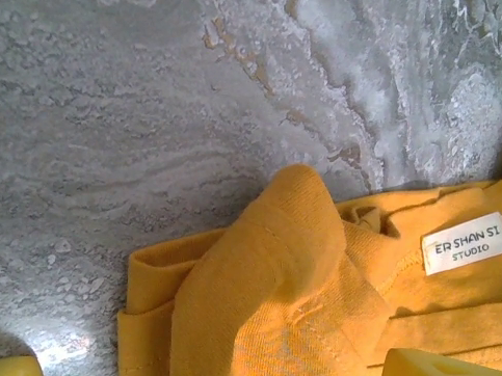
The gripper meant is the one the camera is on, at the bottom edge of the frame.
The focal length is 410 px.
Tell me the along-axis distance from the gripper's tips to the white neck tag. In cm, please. Around 7.8 cm
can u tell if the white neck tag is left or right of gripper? Right
